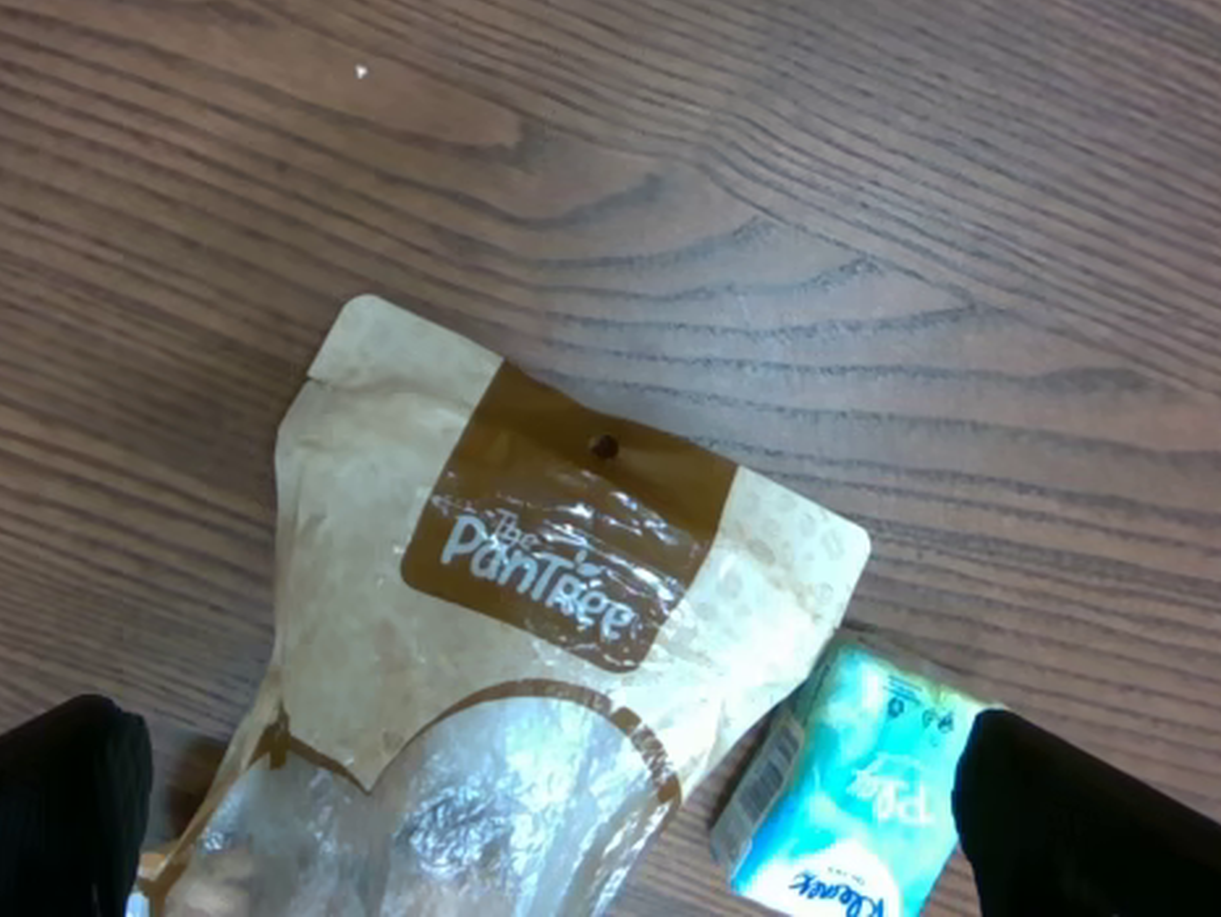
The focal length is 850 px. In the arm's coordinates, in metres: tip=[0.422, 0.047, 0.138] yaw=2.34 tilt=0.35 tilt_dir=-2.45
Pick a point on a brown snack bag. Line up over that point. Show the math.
Brown snack bag: at (562, 590)
Where the gripper would land: (527, 534)
Error right in the image ≈ 0.009 m
Error up in the image ≈ -0.015 m
Image right, in the arm's axes = (cos(yaw), sin(yaw)) = (cos(2.34), sin(2.34)) = (-0.696, 0.718)
Image up, in the arm's axes = (-sin(yaw), cos(yaw)) = (-0.718, -0.696)
Move = error right × image right + error up × image up = 0.009 × (-0.696, 0.718) + (-0.015) × (-0.718, -0.696) = (0.005, 0.017) m
New position = tip + move = (0.422, 0.047) + (0.005, 0.017) = (0.427, 0.064) m
Length of the move = √(0.005² + 0.017²) = 0.018 m
Lined up before the move (within 0.02 m)? 0.018 < 0.02, so yes
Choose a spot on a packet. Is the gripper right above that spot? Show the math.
Packet: at (837, 826)
Where the gripper would land: (527, 534)
Error right in the image ≈ 0.083 m
Error up in the image ≈ -0.077 m
Image right, in the arm's axes = (cos(yaw), sin(yaw)) = (cos(2.34), sin(2.34)) = (-0.696, 0.718)
Image up, in the arm's axes = (-sin(yaw), cos(yaw)) = (-0.718, -0.696)
Move = error right × image right + error up × image up = 0.083 × (-0.696, 0.718) + (-0.077) × (-0.718, -0.696) = (-0.002, 0.113) m
New position = tip + move = (0.422, 0.047) + (-0.002, 0.113) = (0.420, 0.160) m
Length of the move = √((-0.002)² + 0.113²) = 0.113 m
Lined up (within 0.02 m)? 0.113 ≥ 0.02, so no
